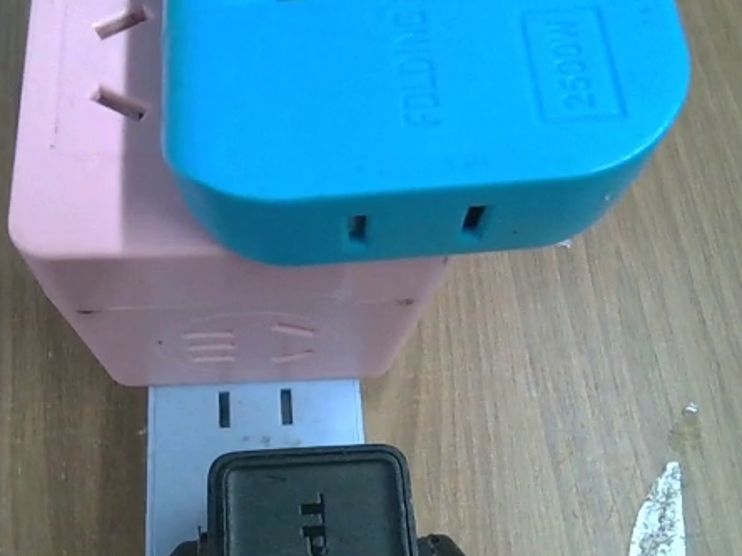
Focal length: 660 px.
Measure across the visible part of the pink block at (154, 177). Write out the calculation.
True span ≈ 7.6 cm
Edges: (28, 33), (331, 378)
Span in pixels = sqrt((331 - 28)^2 + (378 - 33)^2) = 459 px
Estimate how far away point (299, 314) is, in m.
0.098
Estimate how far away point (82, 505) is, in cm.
15.4
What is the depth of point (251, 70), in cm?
6.7
